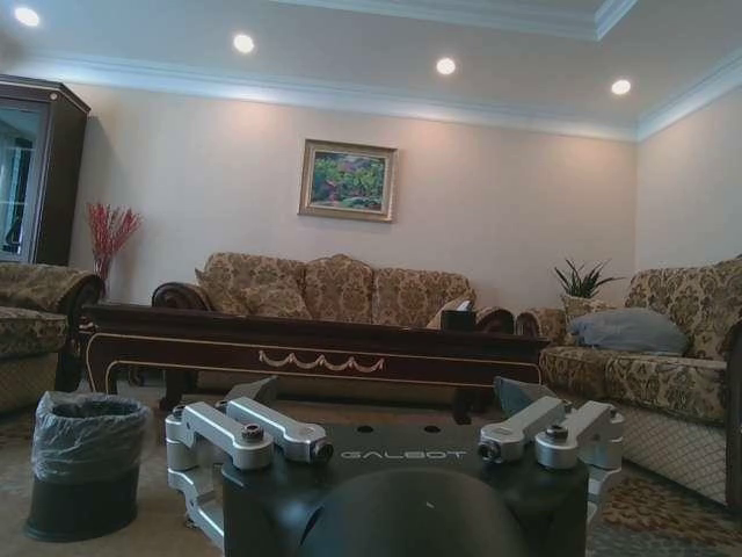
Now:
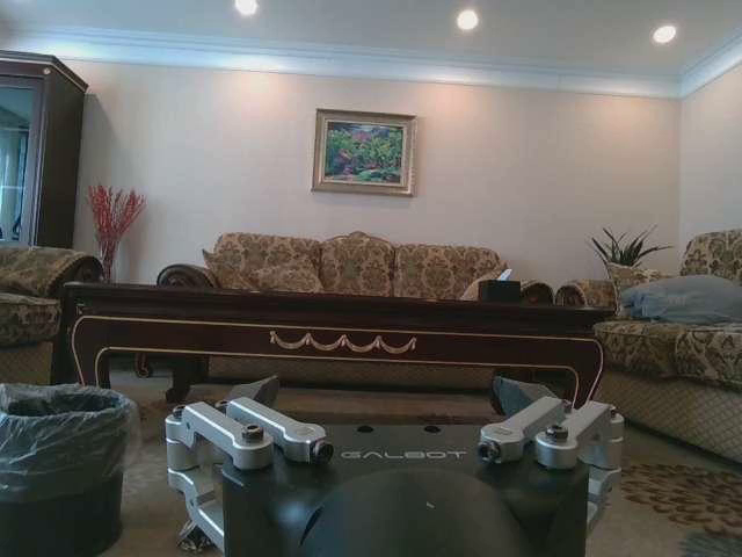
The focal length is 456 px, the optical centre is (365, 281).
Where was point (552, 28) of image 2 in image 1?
[522, 77]
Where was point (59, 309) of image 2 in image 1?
[67, 323]
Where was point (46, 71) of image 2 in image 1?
[53, 96]
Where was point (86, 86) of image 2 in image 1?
[88, 109]
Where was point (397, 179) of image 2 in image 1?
[378, 206]
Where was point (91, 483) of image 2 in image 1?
[117, 471]
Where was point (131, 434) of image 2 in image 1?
[147, 433]
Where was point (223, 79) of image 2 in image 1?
[218, 107]
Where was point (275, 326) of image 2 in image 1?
[263, 346]
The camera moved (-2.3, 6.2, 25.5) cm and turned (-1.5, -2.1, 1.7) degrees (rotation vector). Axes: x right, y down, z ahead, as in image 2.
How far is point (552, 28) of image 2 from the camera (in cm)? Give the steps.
Match in image 1: (522, 77)
Lens distortion: small
Without the rotation = (522, 77) rotated by (1.5, 2.1, -1.7) degrees = (537, 55)
Disparity in y = 55 - 28 = 27 px
Pixels from centre = 55 - 281 = -226 px
Depth = (focal length * move down - pixels from centre * move ahead) / disparity = (456 * 6.2 - (-226) * 25.5) / 27 = (2827.2 - (-5763)) / 27 = 8590.2 / 27 = 318.2 cm
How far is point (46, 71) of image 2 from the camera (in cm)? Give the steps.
Match in image 1: (53, 96)
Lens distortion: small
Without the rotation = (53, 96) rotated by (1.5, 2.1, -1.7) degrees = (68, 96)
Disparity in y = 96 - 71 = 25 px
Pixels from centre = 96 - 281 = -185 px
Depth = (focal length * move down - pixels from centre * move ahead) / disparity = (456 * 6.2 - (-185) * 25.5) / 25 = (2827.2 - (-4717.5)) / 25 = 7544.7 / 25 = 301.8 cm
